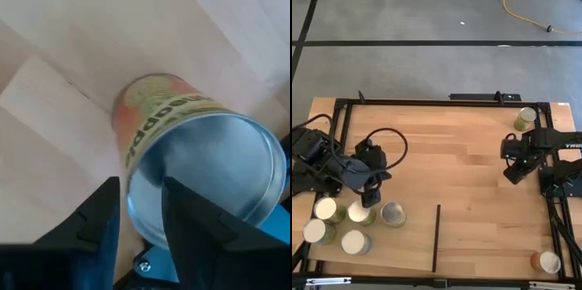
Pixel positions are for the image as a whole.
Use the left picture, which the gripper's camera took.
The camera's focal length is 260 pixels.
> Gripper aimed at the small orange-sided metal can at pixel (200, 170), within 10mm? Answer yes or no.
no
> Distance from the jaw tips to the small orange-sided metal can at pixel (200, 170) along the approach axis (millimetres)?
12
